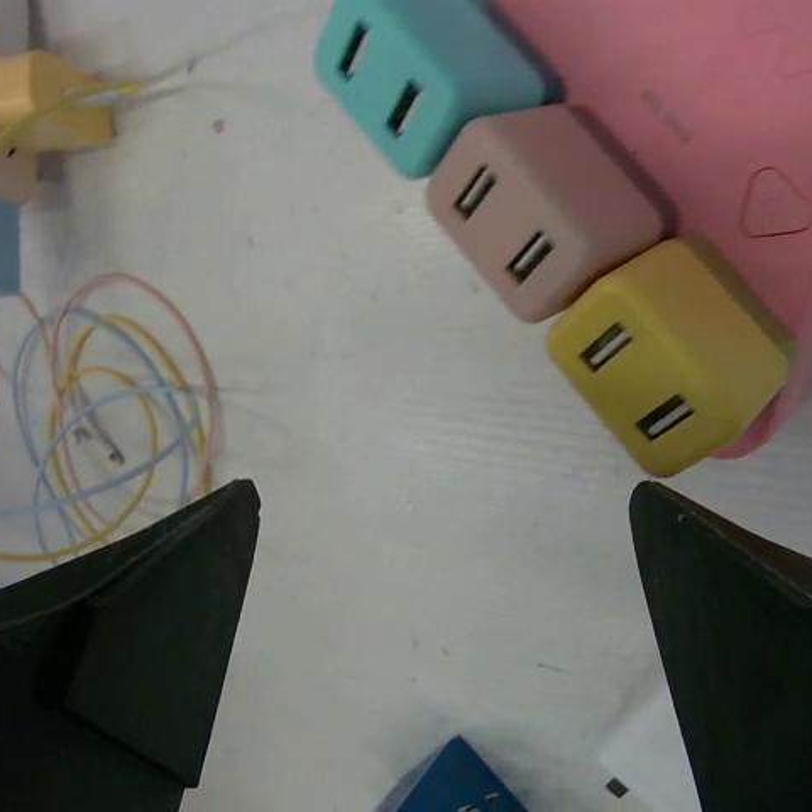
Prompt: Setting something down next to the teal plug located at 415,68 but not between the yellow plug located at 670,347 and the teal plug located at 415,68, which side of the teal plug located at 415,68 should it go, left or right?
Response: left

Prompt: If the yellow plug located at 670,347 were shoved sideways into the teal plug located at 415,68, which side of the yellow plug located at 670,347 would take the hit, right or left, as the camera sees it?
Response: left

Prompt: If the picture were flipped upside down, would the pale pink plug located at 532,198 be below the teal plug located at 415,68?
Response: no

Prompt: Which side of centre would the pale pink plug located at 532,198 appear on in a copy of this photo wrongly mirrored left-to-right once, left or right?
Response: left

